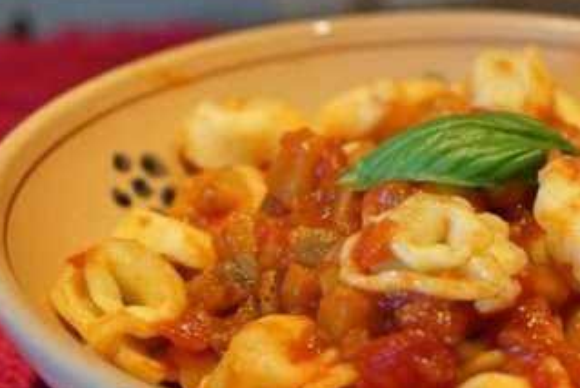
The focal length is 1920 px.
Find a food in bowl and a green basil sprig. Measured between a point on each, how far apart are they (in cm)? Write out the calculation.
Food in bowl: pixel (460, 274), depth ≈ 41.9 cm
Green basil sprig: pixel (460, 152), depth ≈ 43.5 cm
Gap across the image ≈ 2.7 cm
Depth gap = 43.5 − 41.9 = 1.6 cm
Distance = √(gap across the image² + depth gap²) = √(2.7² + 1.6²) = 3.1 cm
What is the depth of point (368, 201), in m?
0.439
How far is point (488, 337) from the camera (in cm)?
42.6
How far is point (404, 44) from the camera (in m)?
0.550
